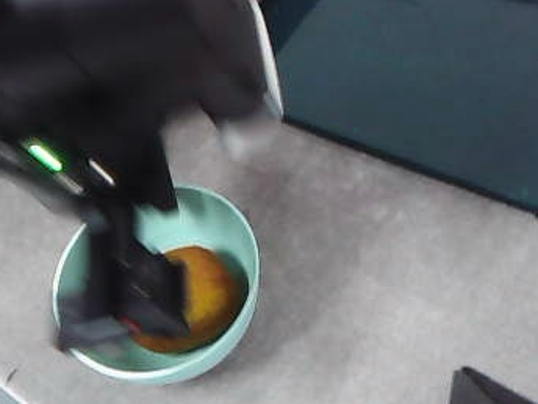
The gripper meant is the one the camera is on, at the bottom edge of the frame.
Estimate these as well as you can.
> Determine whether the gripper is lined up with the mint-teal bowl at 235,234 to a tolerance of 40 millimetres. True or false?
False
> quick check: the orange-brown fruit at 215,295 left or right of the tool tip
Right
> Along the gripper's pointing direction, how far is the fingertip plane from the plate at 469,68?
365 millimetres
> In the left-right direction, how far is the plate at 469,68 from the fingers?
183 millimetres to the right
> How far is the mint-teal bowl at 235,234 from where the picture was taken?
404 millimetres
